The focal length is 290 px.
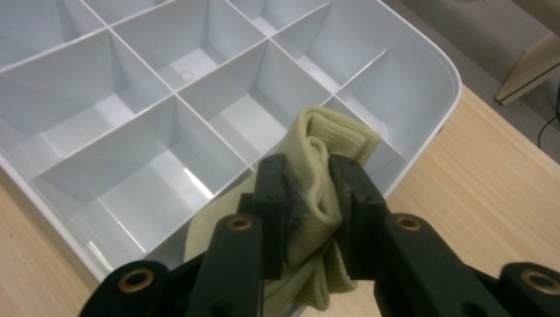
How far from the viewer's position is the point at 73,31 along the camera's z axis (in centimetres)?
21.5

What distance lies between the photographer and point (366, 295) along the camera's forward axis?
202mm

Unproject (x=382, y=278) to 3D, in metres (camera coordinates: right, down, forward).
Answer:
(0.025, 0.029, 0.069)

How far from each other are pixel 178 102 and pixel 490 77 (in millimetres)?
1805

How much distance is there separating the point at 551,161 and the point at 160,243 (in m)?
0.385

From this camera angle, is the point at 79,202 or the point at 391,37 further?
the point at 391,37

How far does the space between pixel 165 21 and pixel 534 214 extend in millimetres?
359

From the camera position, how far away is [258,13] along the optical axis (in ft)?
0.900

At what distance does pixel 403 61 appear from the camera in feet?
0.725

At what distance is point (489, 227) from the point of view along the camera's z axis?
0.819ft

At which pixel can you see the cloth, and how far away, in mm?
[317,178], 87 mm

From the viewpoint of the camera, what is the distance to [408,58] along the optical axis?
21.7 centimetres

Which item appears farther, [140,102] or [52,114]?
[140,102]

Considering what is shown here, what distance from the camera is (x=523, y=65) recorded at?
1.491m

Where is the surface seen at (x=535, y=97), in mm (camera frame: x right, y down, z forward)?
(1307, -313, 1456)

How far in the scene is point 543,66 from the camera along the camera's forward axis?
127.7cm

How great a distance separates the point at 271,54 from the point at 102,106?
0.128m

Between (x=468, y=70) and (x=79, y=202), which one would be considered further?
(x=468, y=70)
